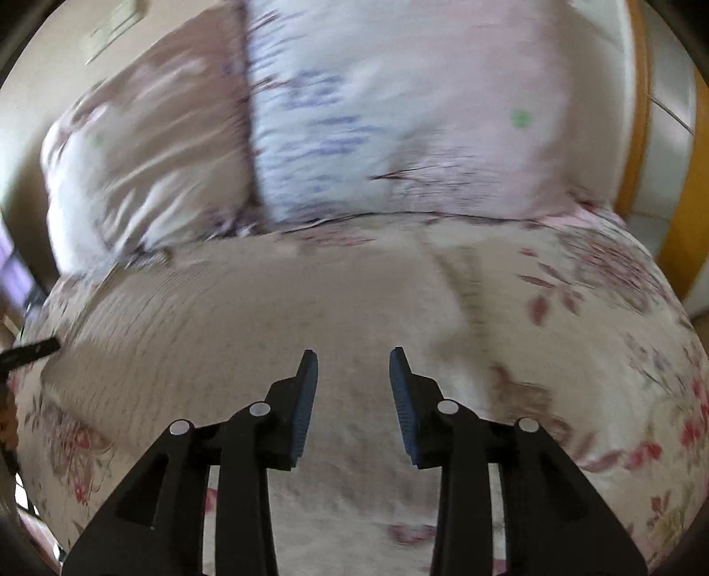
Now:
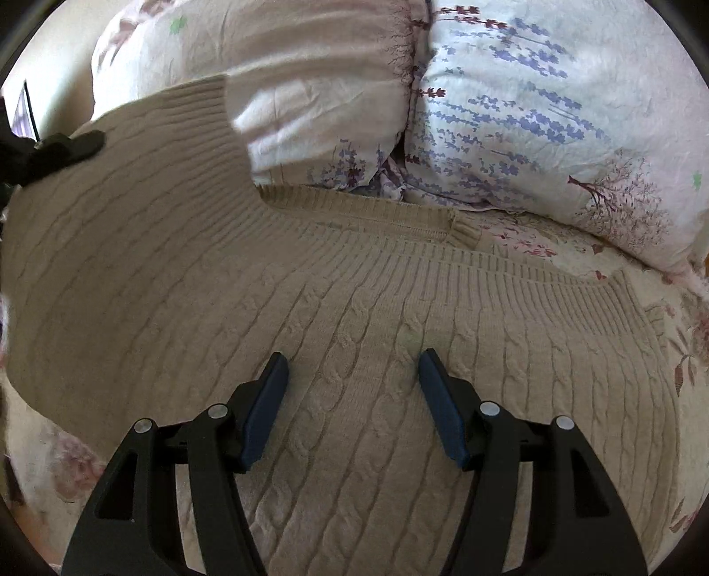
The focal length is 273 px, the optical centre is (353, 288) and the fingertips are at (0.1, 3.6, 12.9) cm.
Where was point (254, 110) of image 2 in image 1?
[151, 199]
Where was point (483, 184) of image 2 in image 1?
[306, 206]
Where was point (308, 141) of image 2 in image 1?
[185, 211]
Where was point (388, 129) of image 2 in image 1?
[234, 187]
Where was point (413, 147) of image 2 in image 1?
[256, 194]
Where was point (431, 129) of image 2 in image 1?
[260, 179]
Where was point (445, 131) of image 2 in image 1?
[269, 177]
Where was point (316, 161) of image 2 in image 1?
[193, 223]
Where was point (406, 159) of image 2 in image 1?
[253, 204]
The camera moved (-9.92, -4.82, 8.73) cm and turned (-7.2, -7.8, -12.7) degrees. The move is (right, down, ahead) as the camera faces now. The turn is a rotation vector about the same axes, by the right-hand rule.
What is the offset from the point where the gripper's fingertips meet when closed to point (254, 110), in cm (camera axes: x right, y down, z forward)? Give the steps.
Match in image 1: (151, 199)
Lens distortion: too large to triangulate
Depth by eye ~ 18.1 cm
Right of the camera ~ -8.3 cm
Down from the camera ~ -14.8 cm
Offset = (right, down, depth) - fingertips = (-8.3, -14.8, 18.1) - (0.1, 3.6, 12.9) = (-8.4, -18.4, 5.2) cm
If I closed now, would that point be between the fingertips? no
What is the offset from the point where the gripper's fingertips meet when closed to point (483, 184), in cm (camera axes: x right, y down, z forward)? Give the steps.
Match in image 1: (306, 206)
Lens distortion: too large to triangulate
Depth by eye ~ 20.1 cm
Right of the camera ~ 11.0 cm
Down from the camera ~ -8.8 cm
Offset = (right, down, depth) - fingertips = (11.0, -8.8, 20.1) - (0.1, 3.6, 12.9) = (10.9, -12.4, 7.2) cm
If I closed now, would that point be between the fingertips? no
